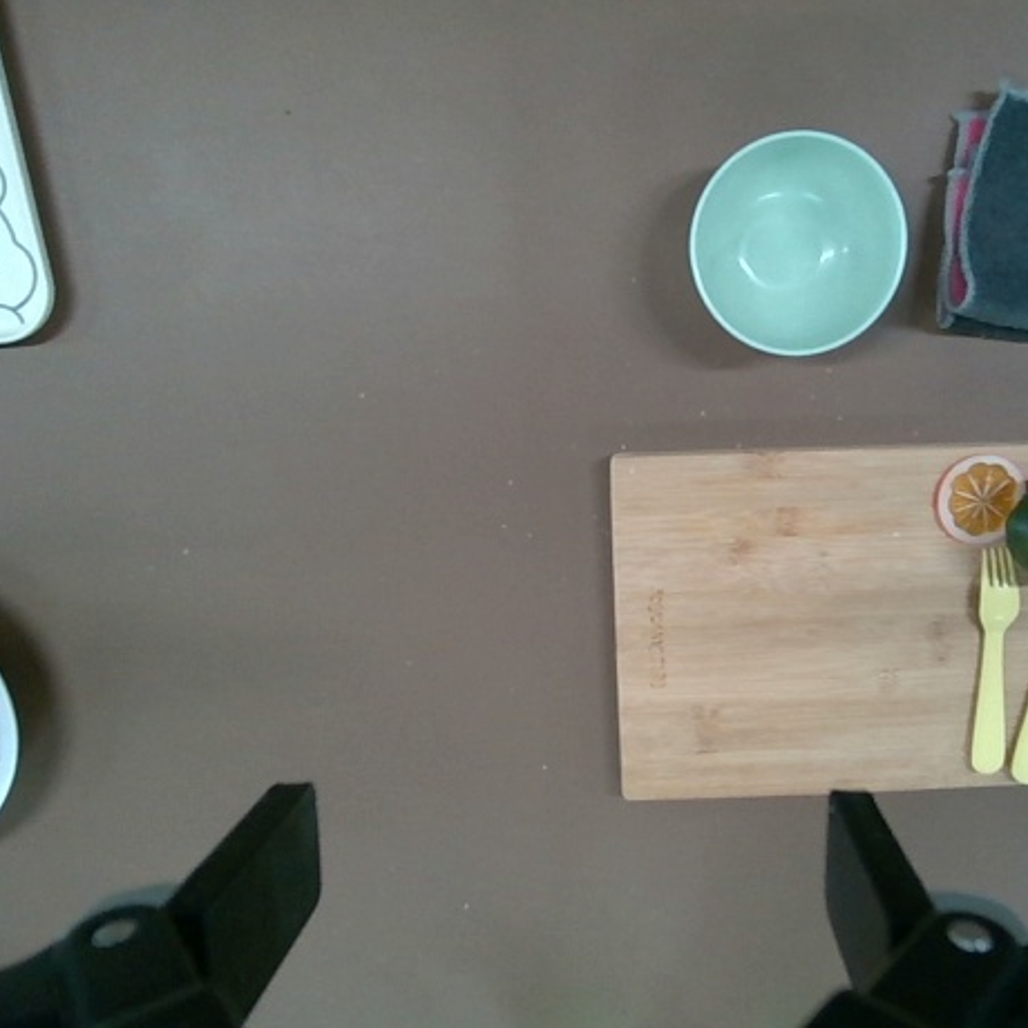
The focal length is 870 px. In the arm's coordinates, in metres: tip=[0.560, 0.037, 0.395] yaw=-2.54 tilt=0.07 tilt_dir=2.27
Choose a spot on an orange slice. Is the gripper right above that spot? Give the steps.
Orange slice: at (977, 492)
Where the gripper would land: (609, 475)
Error right in the picture ≈ 0.231 m
Error up in the picture ≈ -0.014 m
Picture right, in the arm's axes = (cos(yaw), sin(yaw)) = (cos(-2.54), sin(-2.54)) = (-0.824, -0.566)
Picture up, in the arm's axes = (-sin(yaw), cos(yaw)) = (0.566, -0.824)
Move = error right × picture right + error up × picture up = 0.231 × (-0.824, -0.566) + (-0.014) × (0.566, -0.824) = (-0.198, -0.119) m
Target = tip + move = (0.560, 0.037) + (-0.198, -0.119) = (0.362, -0.082) m
Length of the move = √((-0.198)² + (-0.119)²) = 0.231 m
Lined up (within 0.02 m)? 0.231 ≥ 0.02, so no
